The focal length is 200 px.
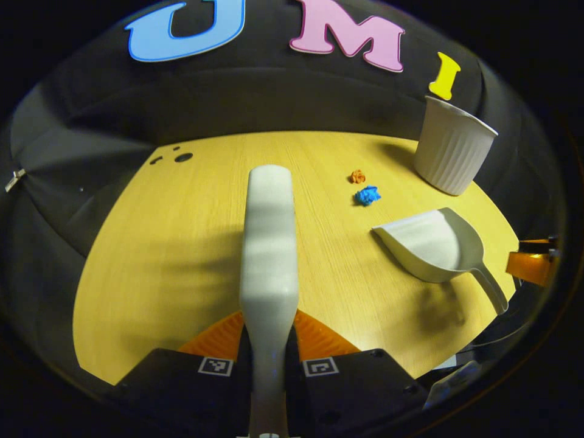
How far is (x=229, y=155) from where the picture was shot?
45.6cm

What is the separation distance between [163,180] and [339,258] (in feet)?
1.41

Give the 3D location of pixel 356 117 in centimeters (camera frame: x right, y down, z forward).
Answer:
(21.8, -36.6, 52.0)

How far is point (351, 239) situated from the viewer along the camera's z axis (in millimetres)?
296

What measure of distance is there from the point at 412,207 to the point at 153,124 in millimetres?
713

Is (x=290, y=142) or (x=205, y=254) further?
(x=290, y=142)

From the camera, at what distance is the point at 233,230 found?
294mm

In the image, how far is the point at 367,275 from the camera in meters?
0.25

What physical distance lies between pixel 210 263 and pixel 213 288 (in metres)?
0.04

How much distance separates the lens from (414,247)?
0.26m

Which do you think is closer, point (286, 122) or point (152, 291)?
point (152, 291)

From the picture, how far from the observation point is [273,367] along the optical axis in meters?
0.08

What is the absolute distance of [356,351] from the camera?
7.9cm

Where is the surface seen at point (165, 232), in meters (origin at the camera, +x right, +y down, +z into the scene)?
(-0.217, 0.025, 0.283)

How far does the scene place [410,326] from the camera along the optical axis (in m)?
0.19

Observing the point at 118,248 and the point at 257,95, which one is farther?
the point at 257,95

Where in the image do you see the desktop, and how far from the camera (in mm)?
(169, 256), 252 mm

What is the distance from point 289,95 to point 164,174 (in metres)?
0.41
